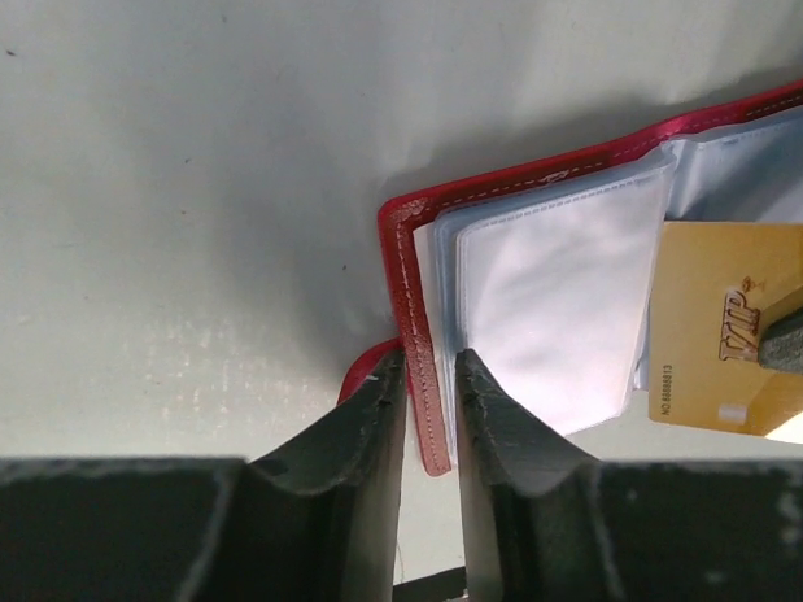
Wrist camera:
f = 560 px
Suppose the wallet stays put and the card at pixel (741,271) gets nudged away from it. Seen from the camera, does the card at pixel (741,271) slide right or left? Right
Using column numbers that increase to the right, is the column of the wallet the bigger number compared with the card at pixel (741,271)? No
